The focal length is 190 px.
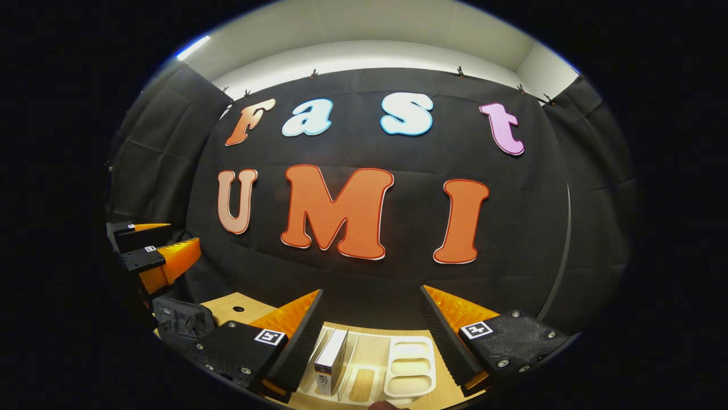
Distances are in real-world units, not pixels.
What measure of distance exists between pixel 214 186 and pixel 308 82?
2.502 feet

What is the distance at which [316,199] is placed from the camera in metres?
0.571

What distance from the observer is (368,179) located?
0.541 m

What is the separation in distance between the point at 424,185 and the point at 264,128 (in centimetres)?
73.4

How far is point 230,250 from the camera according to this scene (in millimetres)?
657

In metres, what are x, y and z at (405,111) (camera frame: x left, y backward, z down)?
(-0.147, -0.556, -0.398)

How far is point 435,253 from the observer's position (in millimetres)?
520

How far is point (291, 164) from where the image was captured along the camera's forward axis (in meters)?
0.603

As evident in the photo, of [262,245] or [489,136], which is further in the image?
[262,245]

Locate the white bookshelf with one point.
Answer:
(406, 370)

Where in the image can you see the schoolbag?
(182, 320)

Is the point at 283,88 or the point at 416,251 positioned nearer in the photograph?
the point at 416,251

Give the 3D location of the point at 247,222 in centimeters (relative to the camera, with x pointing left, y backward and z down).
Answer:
(47.5, -62.9, 6.0)

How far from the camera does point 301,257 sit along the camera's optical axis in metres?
0.598

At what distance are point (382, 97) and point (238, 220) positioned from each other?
81.5 cm

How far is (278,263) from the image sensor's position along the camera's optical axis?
0.620 m

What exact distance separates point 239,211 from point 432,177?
2.482 ft

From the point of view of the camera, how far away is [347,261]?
568 millimetres
